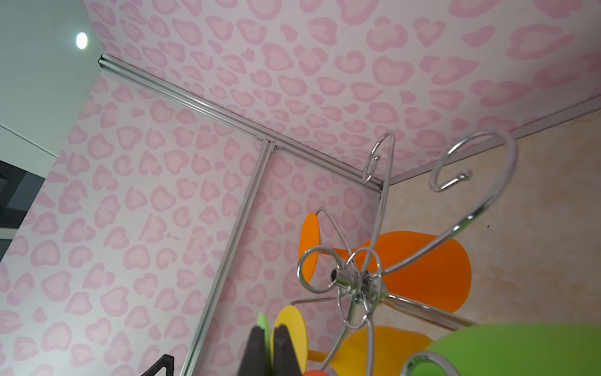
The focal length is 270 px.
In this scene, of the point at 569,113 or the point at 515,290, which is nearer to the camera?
the point at 515,290

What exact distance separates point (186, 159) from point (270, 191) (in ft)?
0.916

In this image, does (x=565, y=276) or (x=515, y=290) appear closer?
(x=565, y=276)

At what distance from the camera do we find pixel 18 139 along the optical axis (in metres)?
1.692

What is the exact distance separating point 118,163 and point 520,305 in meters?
0.924

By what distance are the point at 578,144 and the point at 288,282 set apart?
663mm

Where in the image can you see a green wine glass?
[530,372]

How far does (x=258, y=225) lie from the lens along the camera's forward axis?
82.0cm

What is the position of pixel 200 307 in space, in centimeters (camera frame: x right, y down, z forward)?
(-28.7, 31.9, 72.5)

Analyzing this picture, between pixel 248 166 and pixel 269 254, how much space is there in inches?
10.49

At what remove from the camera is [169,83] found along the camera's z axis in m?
0.777

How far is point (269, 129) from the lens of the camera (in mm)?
853

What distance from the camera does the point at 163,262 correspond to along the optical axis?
714 mm

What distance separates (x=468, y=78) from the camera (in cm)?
49.5

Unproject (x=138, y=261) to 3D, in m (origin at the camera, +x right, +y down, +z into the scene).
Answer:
(-0.458, 0.195, 0.695)

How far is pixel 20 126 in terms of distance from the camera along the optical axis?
167.2cm

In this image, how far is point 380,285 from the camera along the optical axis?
0.660 feet

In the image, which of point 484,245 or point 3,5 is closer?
point 484,245
